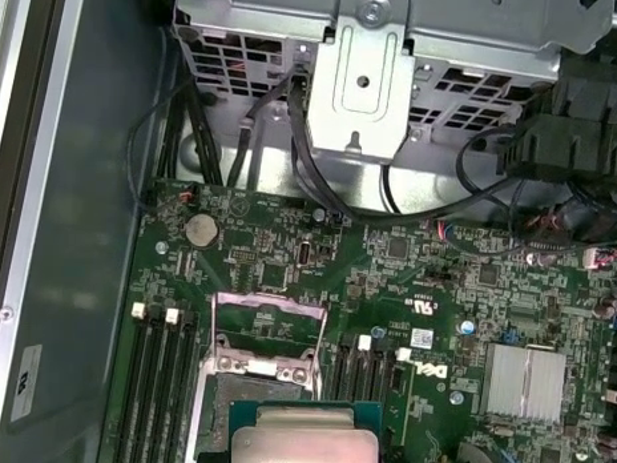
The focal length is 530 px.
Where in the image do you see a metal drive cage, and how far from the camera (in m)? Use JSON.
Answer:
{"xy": [384, 16], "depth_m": 0.267}

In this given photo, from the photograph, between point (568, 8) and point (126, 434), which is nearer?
point (568, 8)

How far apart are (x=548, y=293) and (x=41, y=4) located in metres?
0.311

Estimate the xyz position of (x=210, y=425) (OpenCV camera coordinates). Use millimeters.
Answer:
(-59, 117, 311)

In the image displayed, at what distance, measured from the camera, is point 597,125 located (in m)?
0.271

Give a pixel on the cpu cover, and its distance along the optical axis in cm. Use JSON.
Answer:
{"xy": [266, 366], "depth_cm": 31.3}

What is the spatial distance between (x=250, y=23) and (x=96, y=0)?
3.22 inches

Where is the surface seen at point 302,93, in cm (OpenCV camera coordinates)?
(-0.3, -7.1, 27.9)

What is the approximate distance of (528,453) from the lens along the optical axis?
32.1 cm

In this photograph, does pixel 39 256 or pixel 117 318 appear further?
pixel 117 318

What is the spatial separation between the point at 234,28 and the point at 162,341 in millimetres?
183

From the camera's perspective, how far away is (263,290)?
326 mm

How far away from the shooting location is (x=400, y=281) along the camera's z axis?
1.088ft

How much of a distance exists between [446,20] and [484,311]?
17.1cm

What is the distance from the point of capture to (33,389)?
0.700 feet

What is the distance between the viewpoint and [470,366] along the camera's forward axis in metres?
0.327

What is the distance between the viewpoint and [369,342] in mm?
318

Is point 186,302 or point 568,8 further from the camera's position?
point 186,302

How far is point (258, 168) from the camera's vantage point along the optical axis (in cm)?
35.2
